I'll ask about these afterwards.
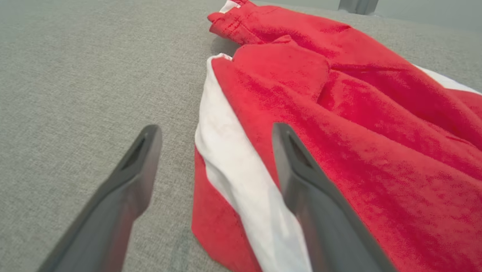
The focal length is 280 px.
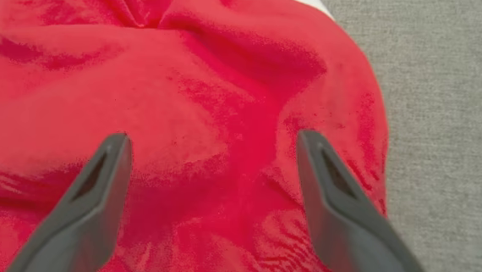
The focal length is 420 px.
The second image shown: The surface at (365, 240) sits 7.8 cm from the camera.
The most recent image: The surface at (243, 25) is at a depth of 17.0 cm.
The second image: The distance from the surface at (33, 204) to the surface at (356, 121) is 12.0 cm.
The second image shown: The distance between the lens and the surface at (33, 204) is 15.0 cm.
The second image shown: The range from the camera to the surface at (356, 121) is 14.5 cm.
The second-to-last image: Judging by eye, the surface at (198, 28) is 29.5 cm from the camera.
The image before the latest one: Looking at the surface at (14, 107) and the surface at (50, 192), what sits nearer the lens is the surface at (50, 192).
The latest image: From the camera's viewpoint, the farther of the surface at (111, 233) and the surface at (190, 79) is the surface at (190, 79).
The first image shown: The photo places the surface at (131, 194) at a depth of 7.6 cm.
